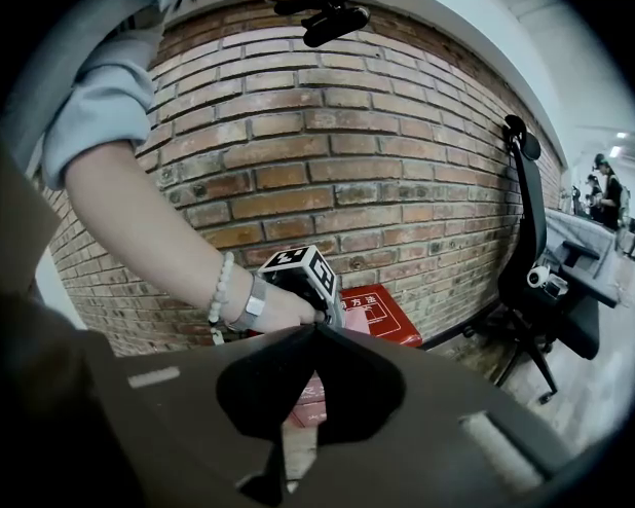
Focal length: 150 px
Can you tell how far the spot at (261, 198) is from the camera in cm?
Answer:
The depth is 33.2cm.
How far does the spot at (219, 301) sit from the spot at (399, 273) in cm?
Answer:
It's about 48.7cm.
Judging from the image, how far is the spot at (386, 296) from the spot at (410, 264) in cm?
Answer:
Estimated: 15.7cm.
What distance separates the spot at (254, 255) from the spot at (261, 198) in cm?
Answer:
About 14.0cm, straight-line.
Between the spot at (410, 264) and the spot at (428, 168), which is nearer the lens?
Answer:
It's the spot at (428, 168).
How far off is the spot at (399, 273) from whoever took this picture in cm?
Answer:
Roughly 45.9cm from the viewpoint.
